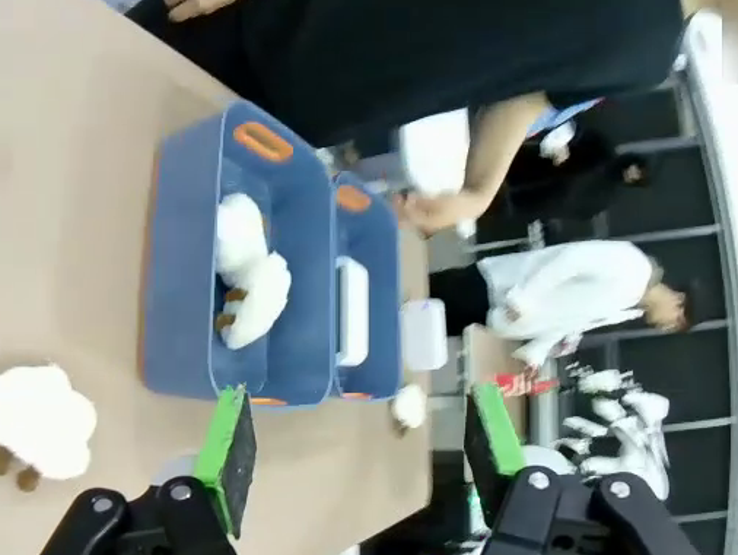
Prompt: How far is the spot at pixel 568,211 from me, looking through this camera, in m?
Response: Somewhere near 3.03 metres.

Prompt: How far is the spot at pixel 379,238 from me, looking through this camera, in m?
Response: Somewhere near 0.80 metres.

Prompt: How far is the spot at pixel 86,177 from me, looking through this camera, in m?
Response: Somewhere near 0.40 metres.

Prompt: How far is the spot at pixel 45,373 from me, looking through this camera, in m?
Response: Somewhere near 0.33 metres.

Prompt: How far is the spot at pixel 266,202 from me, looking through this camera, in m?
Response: Somewhere near 0.64 metres.

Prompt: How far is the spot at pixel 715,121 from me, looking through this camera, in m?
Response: Somewhere near 3.36 metres.

